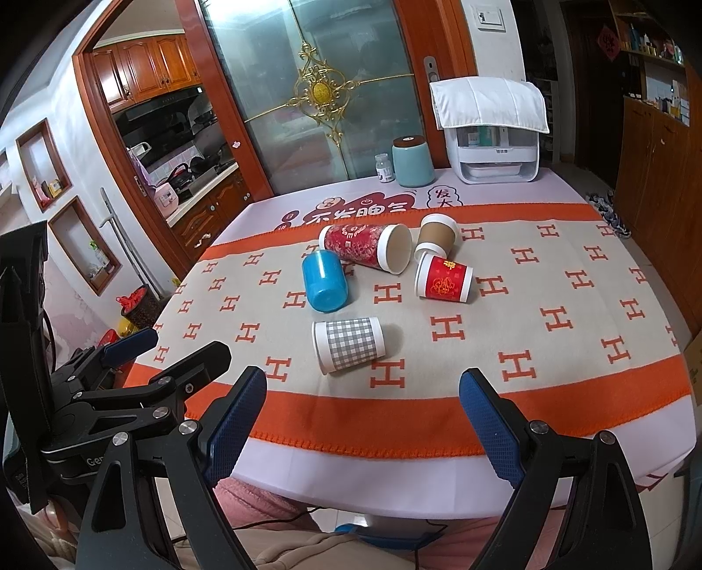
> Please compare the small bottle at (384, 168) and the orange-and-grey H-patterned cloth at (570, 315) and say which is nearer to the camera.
The orange-and-grey H-patterned cloth
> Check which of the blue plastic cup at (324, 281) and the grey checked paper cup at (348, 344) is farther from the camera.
The blue plastic cup
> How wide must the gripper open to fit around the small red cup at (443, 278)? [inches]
3.2 in
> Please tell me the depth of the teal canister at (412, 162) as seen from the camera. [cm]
65.6 cm
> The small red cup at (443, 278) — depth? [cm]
37.0 cm
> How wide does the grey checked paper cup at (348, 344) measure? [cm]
6.2 cm
